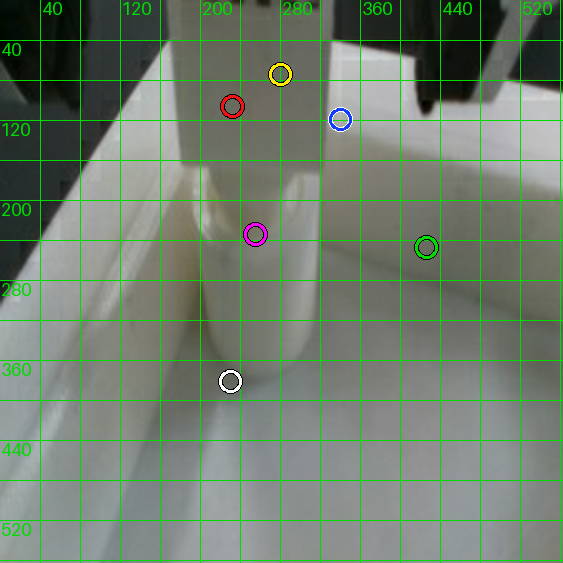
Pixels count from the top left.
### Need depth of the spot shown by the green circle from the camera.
Roughly 11.6 cm

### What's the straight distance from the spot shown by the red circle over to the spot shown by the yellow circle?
Roughly 1.1 cm

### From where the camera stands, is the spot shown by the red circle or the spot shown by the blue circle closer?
The spot shown by the red circle

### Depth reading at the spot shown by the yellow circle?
Roughly 7.7 cm

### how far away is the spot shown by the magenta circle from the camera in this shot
Roughly 9.2 cm

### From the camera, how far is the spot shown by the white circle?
Roughly 10.9 cm

